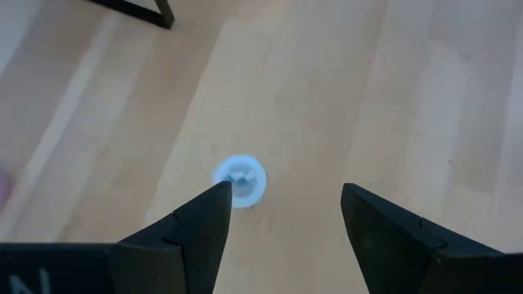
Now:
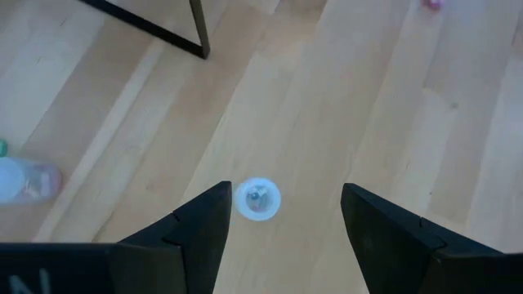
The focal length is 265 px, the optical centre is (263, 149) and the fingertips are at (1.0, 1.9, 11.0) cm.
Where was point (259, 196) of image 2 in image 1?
[246, 181]
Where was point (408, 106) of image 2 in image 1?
[411, 64]
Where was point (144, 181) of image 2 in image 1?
[107, 177]
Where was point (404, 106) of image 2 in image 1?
[407, 64]
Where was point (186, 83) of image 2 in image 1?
[149, 59]
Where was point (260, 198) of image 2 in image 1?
[247, 183]
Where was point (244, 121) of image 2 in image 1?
[220, 97]
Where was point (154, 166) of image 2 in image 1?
[119, 158]
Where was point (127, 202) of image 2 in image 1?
[90, 202]
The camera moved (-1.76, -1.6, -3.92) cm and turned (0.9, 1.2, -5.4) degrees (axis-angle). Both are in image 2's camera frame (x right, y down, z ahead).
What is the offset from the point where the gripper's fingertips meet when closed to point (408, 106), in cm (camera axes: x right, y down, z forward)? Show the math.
In image 1: (411, 64)
Lens distortion: small
With the camera's turn undone = (411, 64) rotated by (-0.9, -1.2, 5.4) degrees = (410, 83)
Parallax in y = 83 − 106 = -23 px
Pixels from centre = 83 − 149 = -66 px
Depth = (focal length × move down − pixels from centre × move ahead) / parallax = (265 × (-1.6) − (-66) × (-3.92)) / (-23) = (-424 − 258.72) / (-23) = -682.72 / (-23) = 29.7 cm
Right of the camera = (x − centre x) × depth / focal length = (408 − 263) × 29.7 / 265 = 16.3 cm
Down from the camera = (y − centre y) × depth / focal length = (106 − 149) × 29.7 / 265 = -4.8 cm
From the fingertips = (right, down, depth) − fingertips = (16.3, -4.8, 29.7) − (1.0, 1.9, 11.0) = (15.3, -6.7, 18.7) cm
Between the fingers? no
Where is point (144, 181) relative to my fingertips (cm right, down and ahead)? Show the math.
In image 1: (107, 177)
Lens distortion: small
With the camera's turn undone = (107, 177) rotated by (-0.9, -1.2, 5.4) degrees = (97, 166)
Parallax in x = 97 − 144 = -47 px
Pixels from centre = 97 − 263 = -166 px
Depth = (focal length × move right − pixels from centre × move ahead) / parallax = (265 × (-1.76) − (-166) × (-3.92)) / (-47) = (-466.4 − 650.72) / (-47) = -1117.12 / (-47) = 23.8 cm
Right of the camera = (x − centre x) × depth / focal length = (144 − 263) × 23.8 / 265 = -10.7 cm
Down from the camera = (y − centre y) × depth / focal length = (181 − 149) × 23.8 / 265 = 2.9 cm
From the fingertips = (right, down, depth) − fingertips = (-10.7, 2.9, 23.8) − (1.0, 1.9, 11.0) = (-11.7, 1.0, 12.8) cm
Between the fingers? no
